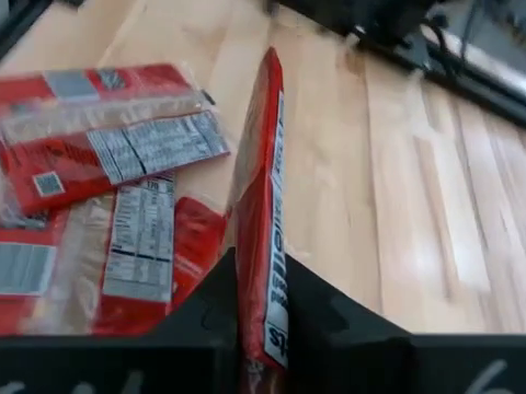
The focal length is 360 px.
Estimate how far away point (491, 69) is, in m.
0.574
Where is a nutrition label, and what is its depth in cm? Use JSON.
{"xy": [137, 279], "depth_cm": 20.0}
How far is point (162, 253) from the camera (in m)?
0.217
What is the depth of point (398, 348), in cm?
4.2
